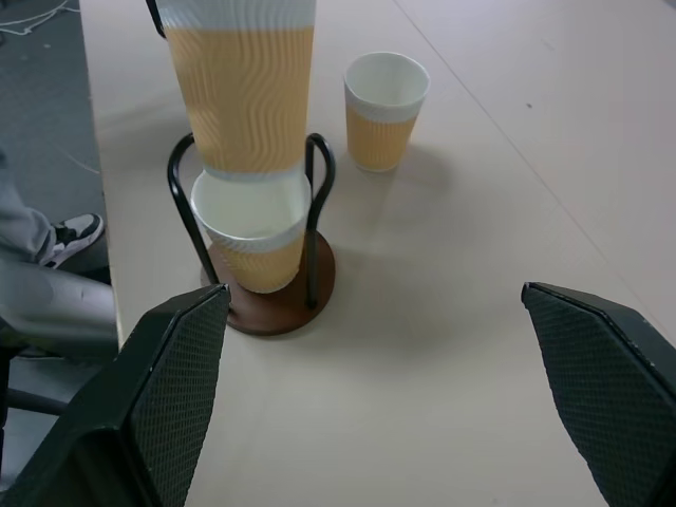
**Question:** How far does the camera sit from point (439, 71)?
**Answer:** Point (439, 71) sits about 492 mm away.

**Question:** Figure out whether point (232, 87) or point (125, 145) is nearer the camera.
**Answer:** Point (232, 87) is the nearer one.

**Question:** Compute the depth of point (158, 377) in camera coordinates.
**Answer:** Approximately 66 mm.

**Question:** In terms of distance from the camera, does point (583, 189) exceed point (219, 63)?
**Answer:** Yes

